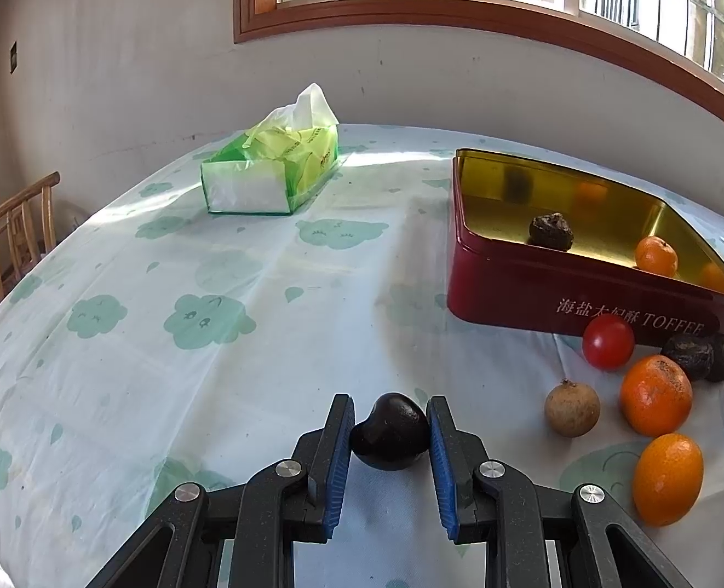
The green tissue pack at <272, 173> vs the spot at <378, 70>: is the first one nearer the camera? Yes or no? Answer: yes
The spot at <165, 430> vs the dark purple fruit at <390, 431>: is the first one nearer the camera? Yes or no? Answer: no
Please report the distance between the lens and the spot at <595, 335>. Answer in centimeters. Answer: 14.1 centimeters
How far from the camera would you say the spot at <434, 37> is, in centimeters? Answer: 52.2 centimeters
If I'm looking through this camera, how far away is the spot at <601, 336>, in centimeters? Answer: 13.8 centimeters
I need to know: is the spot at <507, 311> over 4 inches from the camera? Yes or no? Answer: yes
